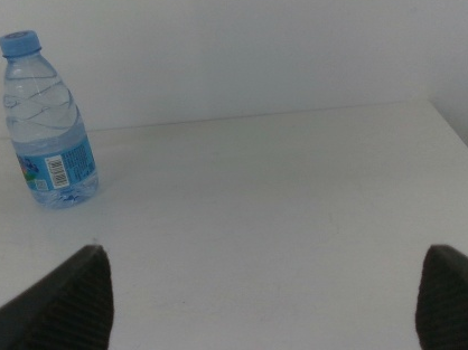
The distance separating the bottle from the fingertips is 39.0cm.
